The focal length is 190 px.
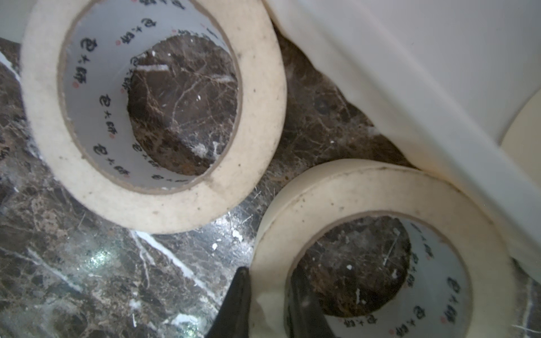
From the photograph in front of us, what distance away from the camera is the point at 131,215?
0.289ft

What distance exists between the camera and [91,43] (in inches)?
3.38

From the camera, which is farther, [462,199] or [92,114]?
[92,114]

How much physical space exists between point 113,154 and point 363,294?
0.552 ft

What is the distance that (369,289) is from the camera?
12.5 centimetres

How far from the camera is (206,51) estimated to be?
0.362ft

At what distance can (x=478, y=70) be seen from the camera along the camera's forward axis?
102 millimetres

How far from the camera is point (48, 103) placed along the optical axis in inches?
3.24

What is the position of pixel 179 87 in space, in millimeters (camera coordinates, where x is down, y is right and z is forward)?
(-45, -54, 114)

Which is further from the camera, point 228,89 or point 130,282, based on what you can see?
point 130,282

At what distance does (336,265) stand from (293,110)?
0.317ft

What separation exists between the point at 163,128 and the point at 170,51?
42 mm

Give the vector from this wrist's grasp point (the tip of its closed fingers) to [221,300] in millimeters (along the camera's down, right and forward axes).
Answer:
(37, -34, 38)

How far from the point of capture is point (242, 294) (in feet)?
0.242

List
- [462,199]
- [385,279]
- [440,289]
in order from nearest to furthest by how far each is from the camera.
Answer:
[462,199], [440,289], [385,279]

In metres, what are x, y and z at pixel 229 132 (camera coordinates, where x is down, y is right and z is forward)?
(-0.020, -0.025, 0.116)

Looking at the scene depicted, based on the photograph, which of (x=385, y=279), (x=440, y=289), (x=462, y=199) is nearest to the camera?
(x=462, y=199)

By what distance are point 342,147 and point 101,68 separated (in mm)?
135

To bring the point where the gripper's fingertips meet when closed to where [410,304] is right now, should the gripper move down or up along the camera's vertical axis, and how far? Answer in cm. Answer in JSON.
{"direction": "down", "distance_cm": 2.1}

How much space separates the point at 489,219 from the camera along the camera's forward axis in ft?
0.233

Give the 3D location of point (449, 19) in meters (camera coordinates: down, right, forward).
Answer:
(-0.072, 0.094, 0.099)

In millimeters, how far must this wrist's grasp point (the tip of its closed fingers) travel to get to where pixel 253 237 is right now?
32

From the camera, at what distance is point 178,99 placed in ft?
0.377

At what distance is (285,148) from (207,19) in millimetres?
69

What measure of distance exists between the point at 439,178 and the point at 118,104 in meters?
0.161

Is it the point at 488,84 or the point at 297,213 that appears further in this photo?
the point at 488,84

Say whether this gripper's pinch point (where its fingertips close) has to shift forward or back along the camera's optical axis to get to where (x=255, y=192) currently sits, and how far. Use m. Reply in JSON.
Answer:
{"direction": "forward", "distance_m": 0.025}
